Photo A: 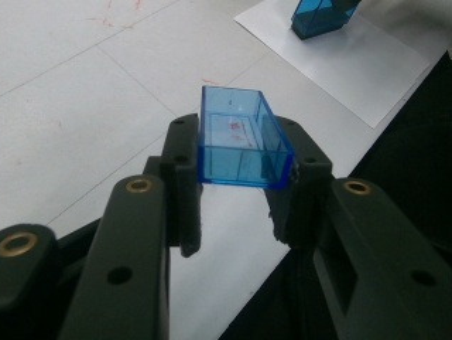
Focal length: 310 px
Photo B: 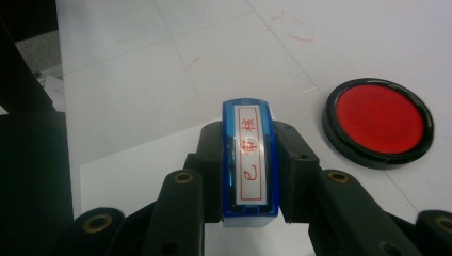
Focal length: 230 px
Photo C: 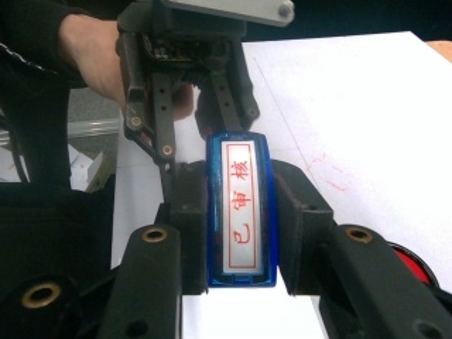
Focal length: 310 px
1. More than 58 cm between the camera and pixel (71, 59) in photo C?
No
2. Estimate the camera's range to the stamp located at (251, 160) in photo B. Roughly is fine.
8 cm
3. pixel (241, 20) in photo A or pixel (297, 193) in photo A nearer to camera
Pixel (297, 193) in photo A
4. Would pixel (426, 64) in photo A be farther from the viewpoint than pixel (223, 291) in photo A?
Yes
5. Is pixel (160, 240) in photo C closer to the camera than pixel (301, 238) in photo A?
Yes
